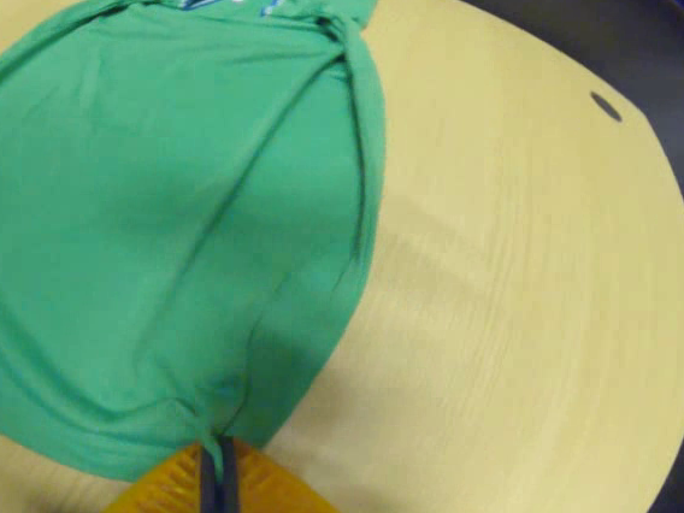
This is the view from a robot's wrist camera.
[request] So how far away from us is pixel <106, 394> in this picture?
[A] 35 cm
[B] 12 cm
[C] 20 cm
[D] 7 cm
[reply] B
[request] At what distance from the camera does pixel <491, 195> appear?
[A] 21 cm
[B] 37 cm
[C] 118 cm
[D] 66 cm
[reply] A
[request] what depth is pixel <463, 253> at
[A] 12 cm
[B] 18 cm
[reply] B
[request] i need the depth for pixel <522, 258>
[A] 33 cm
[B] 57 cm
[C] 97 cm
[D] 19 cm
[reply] D
